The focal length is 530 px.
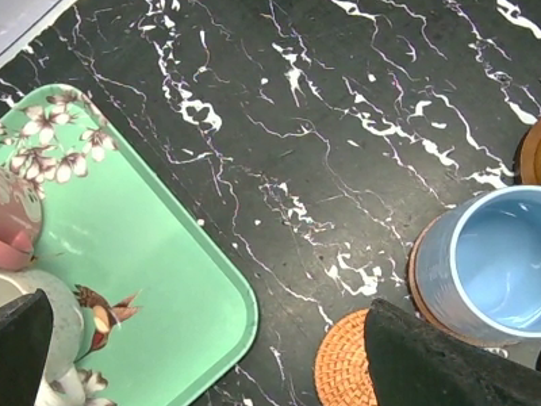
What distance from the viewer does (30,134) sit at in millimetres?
481

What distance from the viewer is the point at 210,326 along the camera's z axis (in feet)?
1.40

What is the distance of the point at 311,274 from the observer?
432 mm

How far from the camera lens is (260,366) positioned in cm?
41.9

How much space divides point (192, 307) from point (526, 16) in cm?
36.2

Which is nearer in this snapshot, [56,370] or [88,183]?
[56,370]

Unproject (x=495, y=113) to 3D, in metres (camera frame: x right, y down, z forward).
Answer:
(0.178, -0.071, 0.450)

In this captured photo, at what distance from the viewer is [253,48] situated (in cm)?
48.4

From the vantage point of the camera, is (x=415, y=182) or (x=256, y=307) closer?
(x=256, y=307)

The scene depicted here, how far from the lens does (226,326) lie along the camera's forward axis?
0.42 m

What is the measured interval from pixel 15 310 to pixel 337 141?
14.33 inches

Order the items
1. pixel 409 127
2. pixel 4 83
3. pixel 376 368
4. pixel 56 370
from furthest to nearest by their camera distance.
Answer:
pixel 4 83 > pixel 409 127 > pixel 56 370 > pixel 376 368

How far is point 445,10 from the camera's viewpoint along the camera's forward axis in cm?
47.4

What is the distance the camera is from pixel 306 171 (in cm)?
45.3

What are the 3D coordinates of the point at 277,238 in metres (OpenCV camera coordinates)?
(0.005, 0.030, 0.441)

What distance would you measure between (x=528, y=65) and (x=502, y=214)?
5.60 inches

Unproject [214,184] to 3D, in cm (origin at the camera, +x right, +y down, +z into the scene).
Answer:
(-4.9, -1.5, 45.7)

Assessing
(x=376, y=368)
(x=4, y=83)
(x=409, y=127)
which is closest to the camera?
(x=376, y=368)

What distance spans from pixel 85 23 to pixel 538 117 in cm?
40.7

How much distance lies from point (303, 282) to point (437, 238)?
0.368ft

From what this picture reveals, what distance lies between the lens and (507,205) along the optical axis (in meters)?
0.36

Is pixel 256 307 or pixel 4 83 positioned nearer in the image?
pixel 256 307

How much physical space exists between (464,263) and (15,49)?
45.2 centimetres
